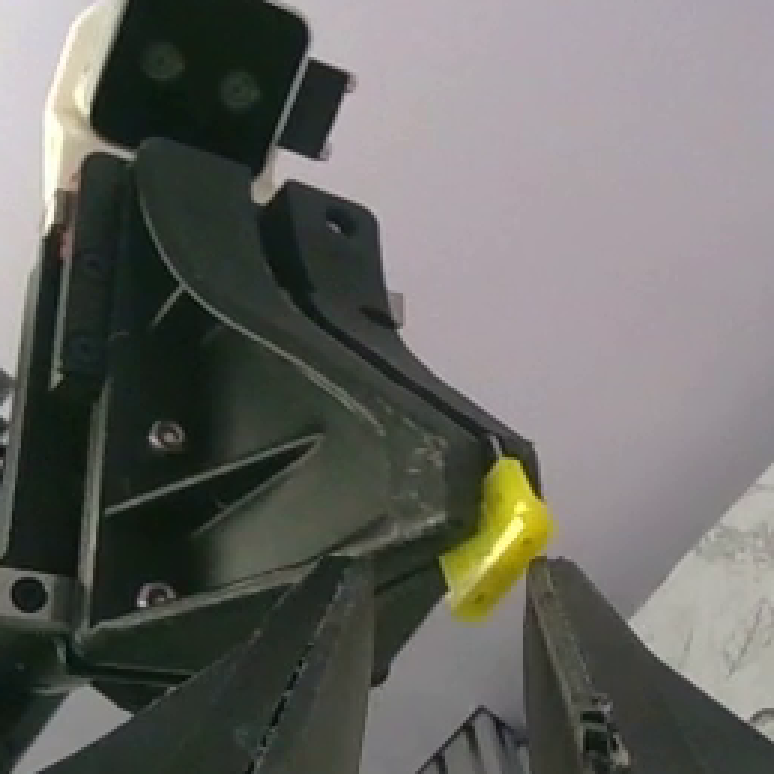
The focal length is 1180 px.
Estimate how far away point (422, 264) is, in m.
0.727
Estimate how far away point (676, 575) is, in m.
0.726
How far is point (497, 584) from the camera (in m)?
0.146
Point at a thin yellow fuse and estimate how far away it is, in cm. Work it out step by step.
Location: (515, 518)
Endpoints: (459, 617), (531, 483)
Size in the image = √((531 − 459)² + (617 − 483)²) = 152 px
Real size ≈ 2.0 cm
Depth = focal length × real size / size in the image = 1180 × 2.0 / 152 = 15.5 cm
